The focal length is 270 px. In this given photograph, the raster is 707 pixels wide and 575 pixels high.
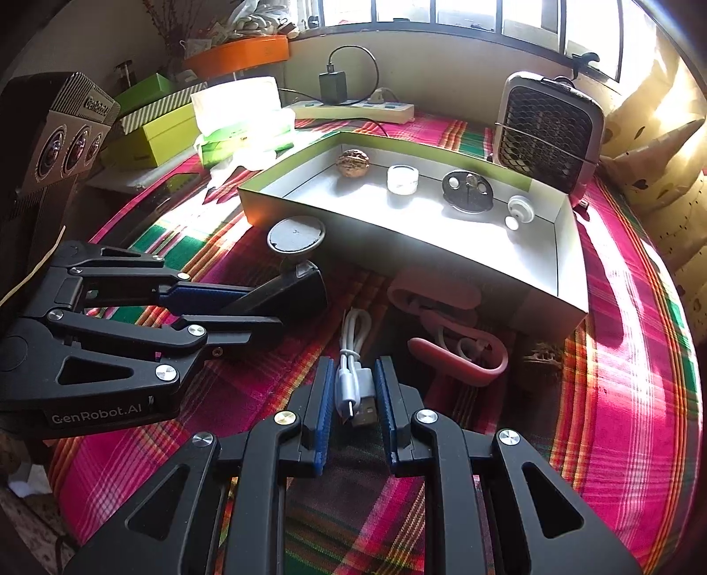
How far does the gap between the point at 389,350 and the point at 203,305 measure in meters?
0.10

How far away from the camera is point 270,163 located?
27.9 centimetres

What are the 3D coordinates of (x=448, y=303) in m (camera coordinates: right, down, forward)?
(0.046, 0.003, 0.123)

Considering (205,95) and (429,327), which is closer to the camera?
(429,327)

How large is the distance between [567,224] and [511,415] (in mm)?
158

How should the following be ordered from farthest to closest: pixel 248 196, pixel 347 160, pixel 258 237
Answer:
pixel 347 160 → pixel 258 237 → pixel 248 196

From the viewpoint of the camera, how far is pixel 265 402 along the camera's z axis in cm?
12.0

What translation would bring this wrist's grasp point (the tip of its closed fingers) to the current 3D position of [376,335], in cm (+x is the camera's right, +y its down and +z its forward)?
(1.2, -1.7, 1.1)

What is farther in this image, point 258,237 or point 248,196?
point 258,237

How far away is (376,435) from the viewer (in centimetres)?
10.8

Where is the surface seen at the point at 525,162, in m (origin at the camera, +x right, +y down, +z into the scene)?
(0.179, -0.137, 0.213)

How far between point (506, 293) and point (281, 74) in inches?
29.71

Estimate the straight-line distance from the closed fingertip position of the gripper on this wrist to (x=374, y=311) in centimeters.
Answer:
3.7

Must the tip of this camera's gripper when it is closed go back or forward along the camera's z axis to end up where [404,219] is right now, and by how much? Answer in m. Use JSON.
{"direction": "forward", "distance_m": 0.071}

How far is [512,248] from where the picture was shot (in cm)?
17.6

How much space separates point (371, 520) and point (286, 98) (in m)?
0.83

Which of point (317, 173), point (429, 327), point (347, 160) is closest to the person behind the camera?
point (429, 327)

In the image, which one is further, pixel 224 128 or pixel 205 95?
pixel 224 128

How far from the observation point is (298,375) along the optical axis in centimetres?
12.9

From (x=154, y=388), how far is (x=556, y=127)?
0.33 meters

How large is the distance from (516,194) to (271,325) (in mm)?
229

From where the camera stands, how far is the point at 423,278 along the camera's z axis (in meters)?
0.14

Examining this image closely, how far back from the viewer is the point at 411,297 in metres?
0.14

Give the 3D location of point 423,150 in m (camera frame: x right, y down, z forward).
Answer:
(0.068, -0.138, 0.225)

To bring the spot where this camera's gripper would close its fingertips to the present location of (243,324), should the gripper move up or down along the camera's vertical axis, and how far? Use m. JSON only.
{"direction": "up", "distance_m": 0.024}

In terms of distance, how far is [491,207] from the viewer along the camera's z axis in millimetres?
196

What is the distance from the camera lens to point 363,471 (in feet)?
0.32
